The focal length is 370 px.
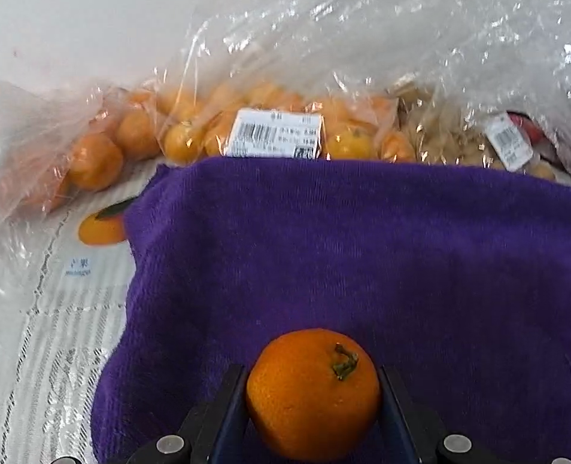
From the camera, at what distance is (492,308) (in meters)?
0.155

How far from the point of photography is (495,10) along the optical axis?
0.212 meters

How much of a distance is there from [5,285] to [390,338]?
217mm

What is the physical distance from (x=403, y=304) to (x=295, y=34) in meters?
0.195

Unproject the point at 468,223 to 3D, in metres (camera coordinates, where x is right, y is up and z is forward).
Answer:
(0.100, 0.007, 0.185)

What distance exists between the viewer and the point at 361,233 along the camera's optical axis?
18.3 centimetres

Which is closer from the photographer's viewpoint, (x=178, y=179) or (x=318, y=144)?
(x=178, y=179)

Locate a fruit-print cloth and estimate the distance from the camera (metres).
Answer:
(38, 319), 0.161 metres

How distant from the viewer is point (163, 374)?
118mm

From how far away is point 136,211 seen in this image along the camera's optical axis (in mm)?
196

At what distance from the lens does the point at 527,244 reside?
0.181m

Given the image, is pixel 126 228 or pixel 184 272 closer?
pixel 184 272

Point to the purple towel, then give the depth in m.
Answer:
(408, 247), 0.181 m

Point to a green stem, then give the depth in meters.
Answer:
(345, 365), 0.097 meters

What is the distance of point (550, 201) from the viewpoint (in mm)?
177

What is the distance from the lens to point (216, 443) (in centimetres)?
7.1

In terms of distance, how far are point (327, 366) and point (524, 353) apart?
0.107 metres

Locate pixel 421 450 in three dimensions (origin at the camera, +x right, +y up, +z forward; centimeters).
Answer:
(2.9, -4.6, 6.4)

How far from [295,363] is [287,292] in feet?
0.218

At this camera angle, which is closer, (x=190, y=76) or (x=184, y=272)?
(x=184, y=272)
